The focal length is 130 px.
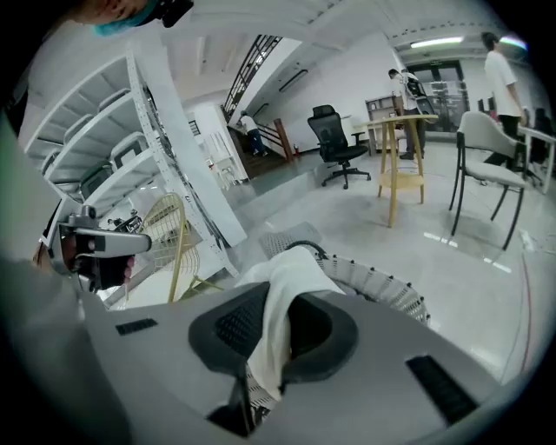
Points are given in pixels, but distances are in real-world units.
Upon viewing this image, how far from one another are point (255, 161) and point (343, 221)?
3.48 metres

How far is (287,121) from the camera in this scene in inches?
171.04

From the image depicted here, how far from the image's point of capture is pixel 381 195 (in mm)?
1149

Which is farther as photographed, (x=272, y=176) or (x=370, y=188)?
(x=272, y=176)

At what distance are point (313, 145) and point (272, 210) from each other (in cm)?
377.5

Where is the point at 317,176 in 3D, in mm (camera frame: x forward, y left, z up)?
(1931, -588, 685)

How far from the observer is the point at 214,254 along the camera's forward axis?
1049 millimetres

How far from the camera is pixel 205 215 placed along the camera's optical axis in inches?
49.58

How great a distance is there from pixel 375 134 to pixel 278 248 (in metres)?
3.52

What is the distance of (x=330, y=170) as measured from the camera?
2.04 metres

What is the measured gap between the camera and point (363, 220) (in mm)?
978

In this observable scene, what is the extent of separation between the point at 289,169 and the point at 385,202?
1.89 meters

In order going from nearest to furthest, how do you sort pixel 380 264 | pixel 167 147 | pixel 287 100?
pixel 380 264 → pixel 167 147 → pixel 287 100

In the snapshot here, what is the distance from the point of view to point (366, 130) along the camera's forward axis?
2.53m

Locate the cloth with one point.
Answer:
[286, 279]

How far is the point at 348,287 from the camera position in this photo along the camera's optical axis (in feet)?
1.11

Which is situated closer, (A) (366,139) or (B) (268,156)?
(A) (366,139)

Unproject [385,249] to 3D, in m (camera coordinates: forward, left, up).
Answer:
(0.686, -0.662, -0.179)
